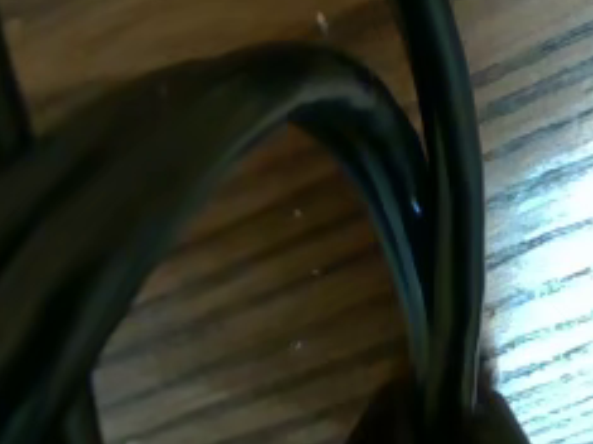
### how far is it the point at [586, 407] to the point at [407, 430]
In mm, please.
27 millimetres

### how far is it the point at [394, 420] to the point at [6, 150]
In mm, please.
45 millimetres

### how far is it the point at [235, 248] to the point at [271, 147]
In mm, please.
12 millimetres

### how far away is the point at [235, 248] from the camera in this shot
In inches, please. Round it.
4 inches

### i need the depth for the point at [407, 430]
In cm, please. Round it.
8 centimetres

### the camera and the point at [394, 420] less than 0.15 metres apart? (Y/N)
Y

